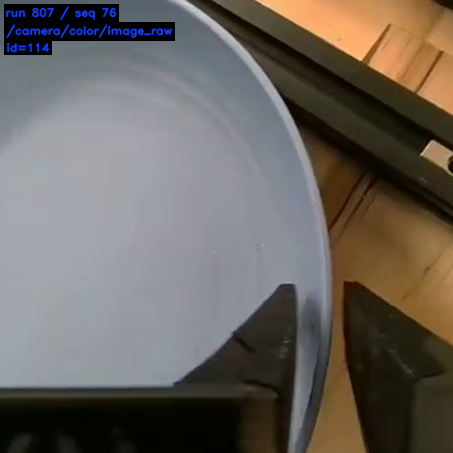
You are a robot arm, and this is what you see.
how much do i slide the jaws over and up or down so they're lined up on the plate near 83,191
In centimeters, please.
8.4 to the left, 1.5 up
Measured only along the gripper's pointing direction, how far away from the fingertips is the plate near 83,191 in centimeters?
5.4
